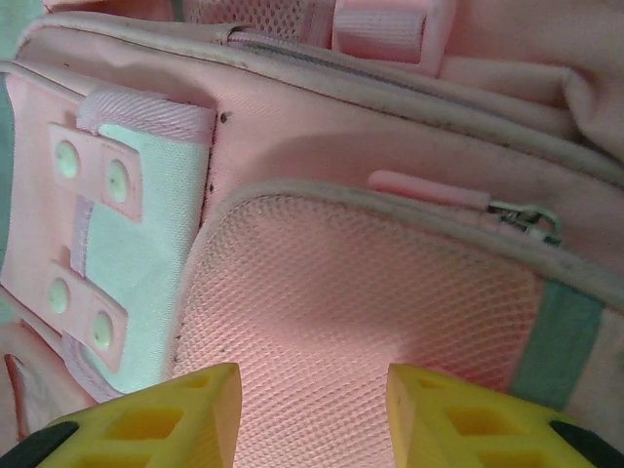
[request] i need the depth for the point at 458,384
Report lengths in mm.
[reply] Approx. 77 mm
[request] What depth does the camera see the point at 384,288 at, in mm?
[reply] Approx. 89 mm
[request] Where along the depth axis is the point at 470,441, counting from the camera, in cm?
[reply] Approx. 6 cm
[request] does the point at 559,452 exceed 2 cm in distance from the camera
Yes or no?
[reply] Yes
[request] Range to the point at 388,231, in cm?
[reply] Approx. 9 cm
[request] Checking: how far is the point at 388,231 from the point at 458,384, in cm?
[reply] Approx. 4 cm
